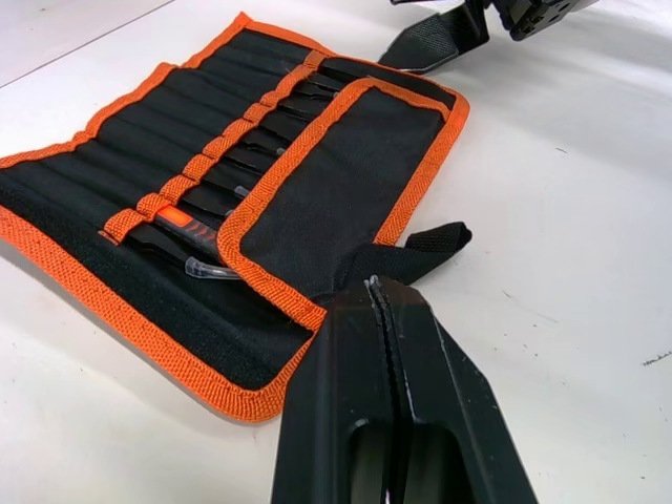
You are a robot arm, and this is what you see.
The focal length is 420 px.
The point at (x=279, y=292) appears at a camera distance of 15.1 cm.
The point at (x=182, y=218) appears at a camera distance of 17.0 cm.
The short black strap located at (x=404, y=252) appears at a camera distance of 16.5 cm.
